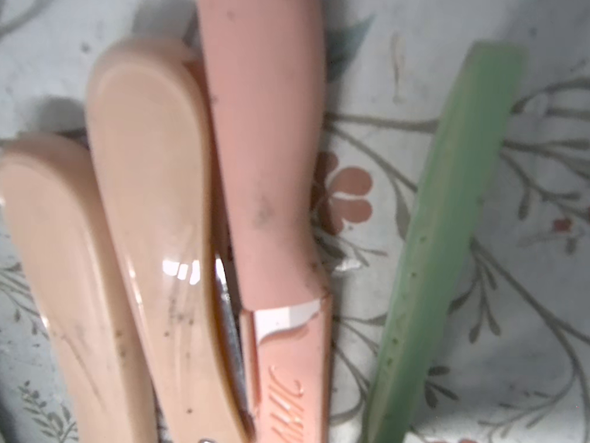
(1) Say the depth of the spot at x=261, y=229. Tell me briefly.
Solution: Around 7.5 cm.
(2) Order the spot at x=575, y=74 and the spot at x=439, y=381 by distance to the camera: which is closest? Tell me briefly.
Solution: Should be the spot at x=575, y=74.
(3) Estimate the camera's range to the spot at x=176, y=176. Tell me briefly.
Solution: About 7.5 cm.
